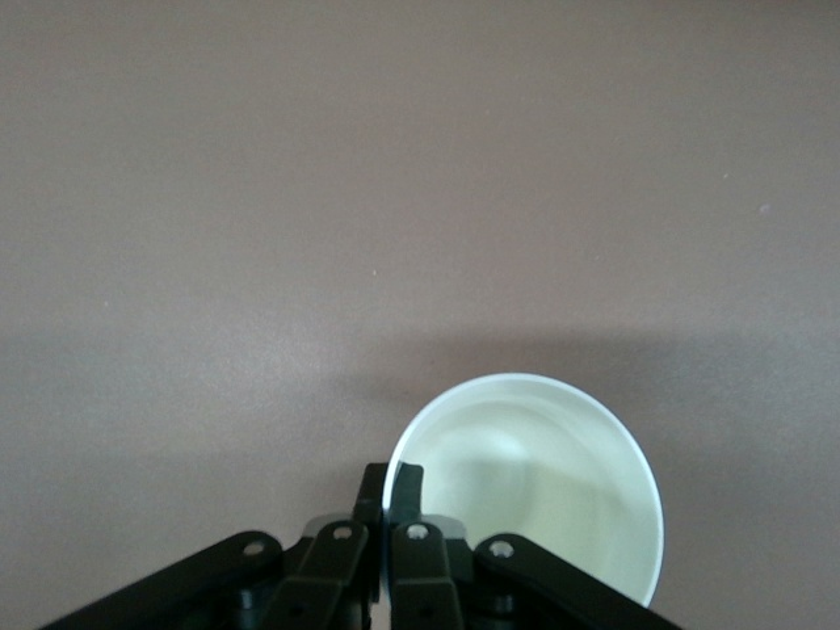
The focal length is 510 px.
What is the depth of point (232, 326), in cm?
22.7
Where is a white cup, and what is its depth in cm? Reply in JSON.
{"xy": [520, 453], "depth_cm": 20.1}
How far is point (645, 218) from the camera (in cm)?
22.8
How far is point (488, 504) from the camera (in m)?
0.21
